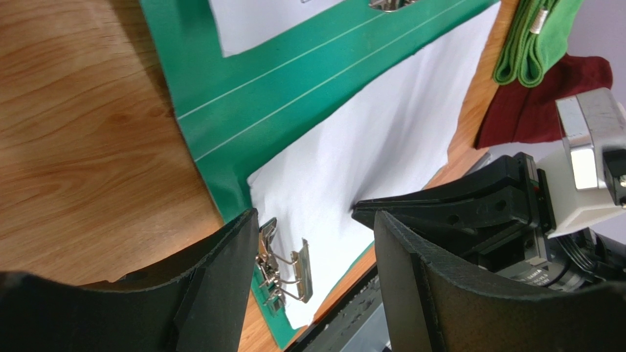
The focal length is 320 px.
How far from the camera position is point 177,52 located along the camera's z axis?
0.103 metres

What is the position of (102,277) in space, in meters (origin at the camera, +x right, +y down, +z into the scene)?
(-0.083, 0.038, 0.121)

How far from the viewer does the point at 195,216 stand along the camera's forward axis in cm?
14.3

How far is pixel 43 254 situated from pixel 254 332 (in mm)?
174

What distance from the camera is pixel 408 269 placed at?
95mm

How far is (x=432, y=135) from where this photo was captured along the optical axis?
0.345 m

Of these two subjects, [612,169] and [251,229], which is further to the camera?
[612,169]

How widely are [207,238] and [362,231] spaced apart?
229 millimetres

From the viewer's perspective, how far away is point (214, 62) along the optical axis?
0.115 metres

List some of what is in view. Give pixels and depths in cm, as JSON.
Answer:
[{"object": "clip", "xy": [283, 267], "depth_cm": 22.5}]

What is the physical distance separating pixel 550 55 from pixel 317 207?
0.414 m

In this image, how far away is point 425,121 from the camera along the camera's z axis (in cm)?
30.9

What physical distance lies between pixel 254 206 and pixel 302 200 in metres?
0.043

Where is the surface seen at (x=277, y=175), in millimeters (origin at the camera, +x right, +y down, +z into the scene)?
(-22, -2, 172)

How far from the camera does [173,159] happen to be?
12.1 cm

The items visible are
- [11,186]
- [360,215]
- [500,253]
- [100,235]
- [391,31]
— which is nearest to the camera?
[11,186]

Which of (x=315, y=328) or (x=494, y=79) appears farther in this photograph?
(x=494, y=79)

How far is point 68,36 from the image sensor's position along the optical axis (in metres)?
0.081
